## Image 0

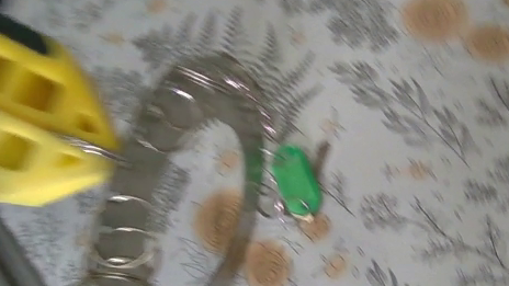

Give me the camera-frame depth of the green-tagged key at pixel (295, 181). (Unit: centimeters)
26.4 cm

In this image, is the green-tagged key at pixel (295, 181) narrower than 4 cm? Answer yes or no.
yes

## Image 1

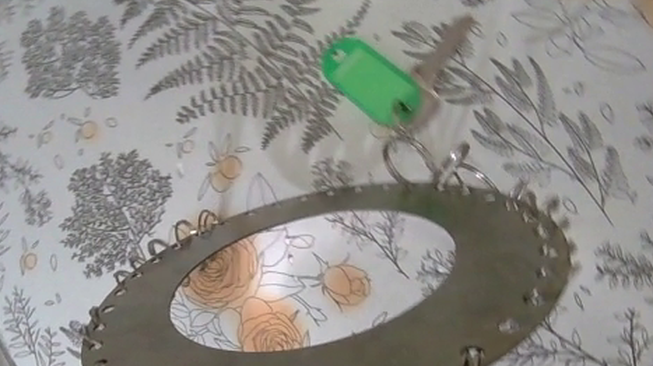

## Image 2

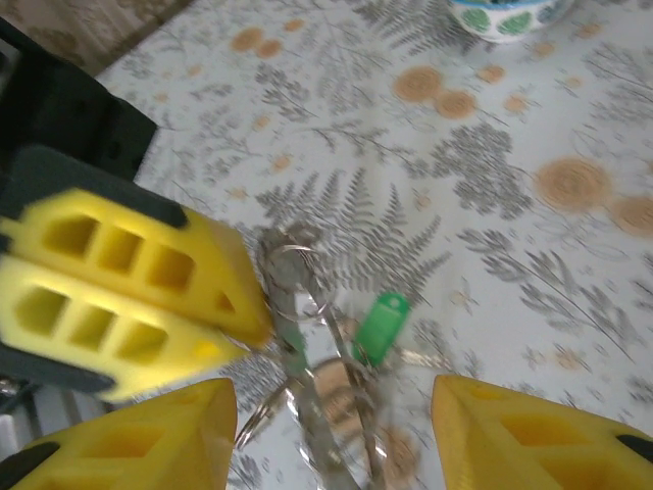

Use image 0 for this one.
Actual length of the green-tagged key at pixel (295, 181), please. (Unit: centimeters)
5.1 cm

